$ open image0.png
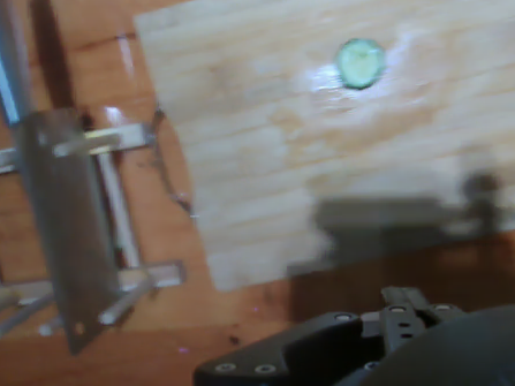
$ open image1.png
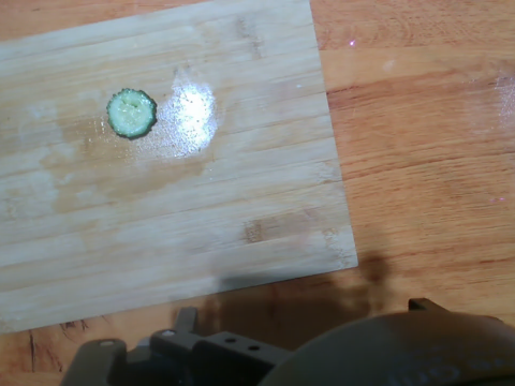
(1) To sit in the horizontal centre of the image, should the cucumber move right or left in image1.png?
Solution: right
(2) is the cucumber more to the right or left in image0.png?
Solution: right
